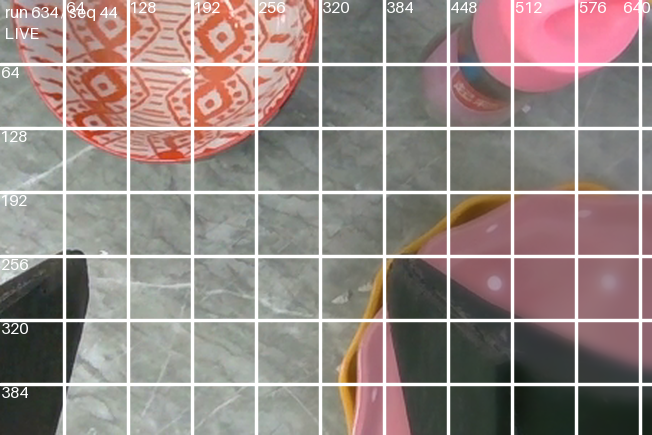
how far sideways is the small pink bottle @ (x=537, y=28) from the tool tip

It comes to 3.4 in right.

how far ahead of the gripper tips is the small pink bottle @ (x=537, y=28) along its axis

Roughly 2.8 in ahead of the tips.

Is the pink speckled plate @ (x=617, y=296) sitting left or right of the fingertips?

Right, as far as I can tell.

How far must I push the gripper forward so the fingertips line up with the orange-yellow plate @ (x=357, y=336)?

About 1.9 in.

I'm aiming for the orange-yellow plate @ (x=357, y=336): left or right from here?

That's right.

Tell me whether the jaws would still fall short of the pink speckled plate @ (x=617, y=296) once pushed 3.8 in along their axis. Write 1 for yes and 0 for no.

0

